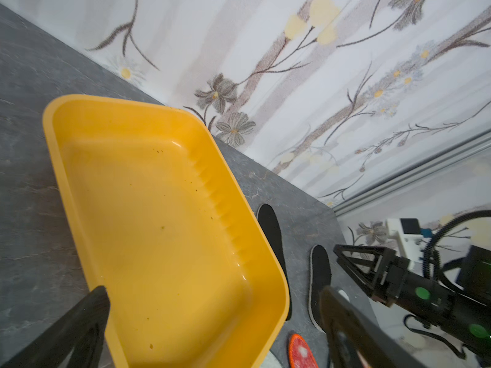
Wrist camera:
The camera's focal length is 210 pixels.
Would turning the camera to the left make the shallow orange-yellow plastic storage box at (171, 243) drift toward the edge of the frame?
no
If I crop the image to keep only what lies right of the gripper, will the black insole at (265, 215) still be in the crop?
yes
